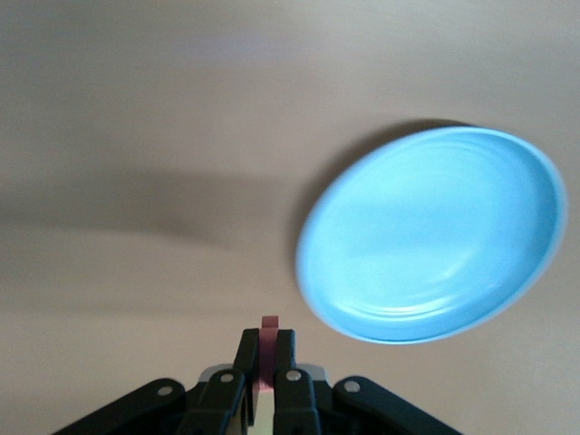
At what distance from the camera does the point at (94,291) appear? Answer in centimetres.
~28.6 centimetres
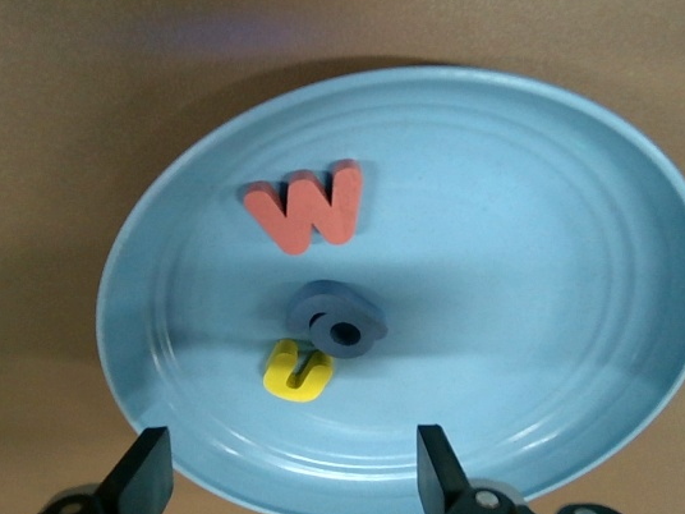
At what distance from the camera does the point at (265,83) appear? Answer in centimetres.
~13.8 centimetres
